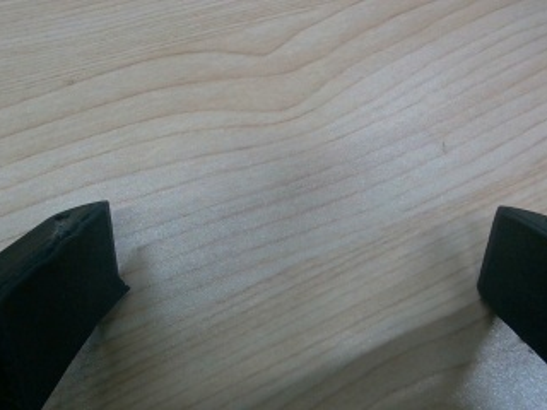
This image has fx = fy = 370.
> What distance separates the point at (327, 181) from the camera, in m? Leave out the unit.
0.109
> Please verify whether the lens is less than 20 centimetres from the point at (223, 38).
Yes
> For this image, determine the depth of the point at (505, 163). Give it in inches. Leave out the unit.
4.5
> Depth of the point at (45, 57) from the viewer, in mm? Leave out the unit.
126
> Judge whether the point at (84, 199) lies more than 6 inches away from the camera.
No
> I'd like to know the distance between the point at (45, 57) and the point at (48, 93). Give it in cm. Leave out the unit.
1.7
